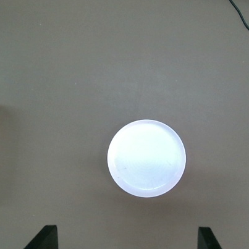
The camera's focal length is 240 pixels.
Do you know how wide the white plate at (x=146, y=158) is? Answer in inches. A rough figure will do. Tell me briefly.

To fit around the white plate at (x=146, y=158), the fingers should spread 7 in.

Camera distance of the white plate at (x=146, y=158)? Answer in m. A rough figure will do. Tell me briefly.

The white plate at (x=146, y=158) has a depth from the camera of 0.58 m.

